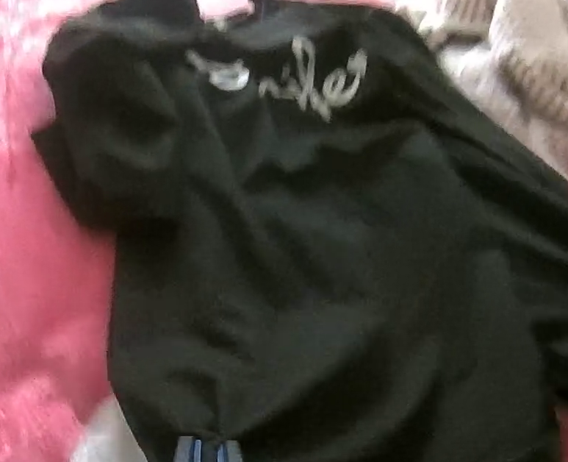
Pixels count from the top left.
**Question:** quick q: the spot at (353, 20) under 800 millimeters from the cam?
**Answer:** Yes.

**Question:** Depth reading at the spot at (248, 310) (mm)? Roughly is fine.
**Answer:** 256 millimeters, roughly.

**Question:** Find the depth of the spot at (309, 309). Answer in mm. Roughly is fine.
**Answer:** Somewhere near 268 millimeters.

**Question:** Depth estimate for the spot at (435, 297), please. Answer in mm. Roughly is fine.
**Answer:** That's 297 millimeters.

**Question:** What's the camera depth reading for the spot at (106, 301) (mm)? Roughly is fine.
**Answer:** Depth: 250 millimeters.

